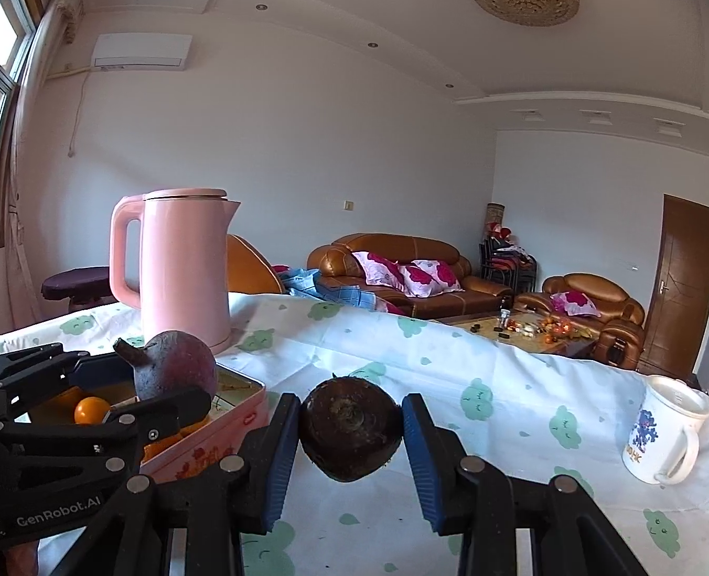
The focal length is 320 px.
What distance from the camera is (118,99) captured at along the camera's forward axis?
1.632m

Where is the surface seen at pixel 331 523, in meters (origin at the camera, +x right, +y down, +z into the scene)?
(-0.015, 0.161, 0.178)

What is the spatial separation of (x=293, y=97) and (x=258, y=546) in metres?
3.043

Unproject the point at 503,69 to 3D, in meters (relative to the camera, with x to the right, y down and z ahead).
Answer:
(1.591, -2.407, 2.615)

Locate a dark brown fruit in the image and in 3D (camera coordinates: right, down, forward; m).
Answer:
(351, 430), at (-0.001, 0.050, 0.105)

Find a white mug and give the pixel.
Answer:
(663,433)

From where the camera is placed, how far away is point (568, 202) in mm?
3482

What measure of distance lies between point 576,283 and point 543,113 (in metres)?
2.188

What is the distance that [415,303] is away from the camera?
8.153 feet

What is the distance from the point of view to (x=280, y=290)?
53.48 inches

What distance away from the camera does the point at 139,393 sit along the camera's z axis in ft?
0.429

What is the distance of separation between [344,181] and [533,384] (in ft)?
9.492

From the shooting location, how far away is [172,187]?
2084mm

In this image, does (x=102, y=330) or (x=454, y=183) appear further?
(x=454, y=183)

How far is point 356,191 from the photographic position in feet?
10.126

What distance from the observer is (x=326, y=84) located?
2635 mm

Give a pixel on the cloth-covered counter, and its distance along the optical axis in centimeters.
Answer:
(503,393), 35.9 centimeters

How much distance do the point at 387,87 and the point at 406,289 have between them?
7.365 feet

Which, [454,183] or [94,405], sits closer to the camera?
[94,405]

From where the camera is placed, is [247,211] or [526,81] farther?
[526,81]
